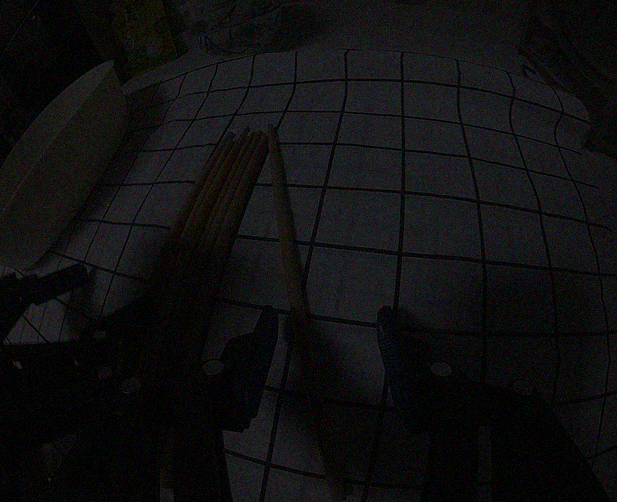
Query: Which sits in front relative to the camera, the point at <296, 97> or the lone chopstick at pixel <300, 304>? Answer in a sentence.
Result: Comparing the point at <296, 97> with the lone chopstick at pixel <300, 304>, the nearer to the camera is the lone chopstick at pixel <300, 304>.
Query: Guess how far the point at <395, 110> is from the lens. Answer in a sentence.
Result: The camera sees the point at <395, 110> at a depth of 7.6 inches.
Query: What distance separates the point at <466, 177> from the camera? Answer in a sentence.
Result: From where the picture was taken, the point at <466, 177> is about 6.1 inches away.
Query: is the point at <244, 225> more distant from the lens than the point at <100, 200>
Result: Nope
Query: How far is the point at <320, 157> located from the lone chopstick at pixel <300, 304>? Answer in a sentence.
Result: The real-world distance between the point at <320, 157> and the lone chopstick at pixel <300, 304> is approximately 4.0 inches.
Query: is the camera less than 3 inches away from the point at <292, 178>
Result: Nope
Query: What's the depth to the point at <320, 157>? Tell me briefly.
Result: The point at <320, 157> is at a depth of 7.1 inches.
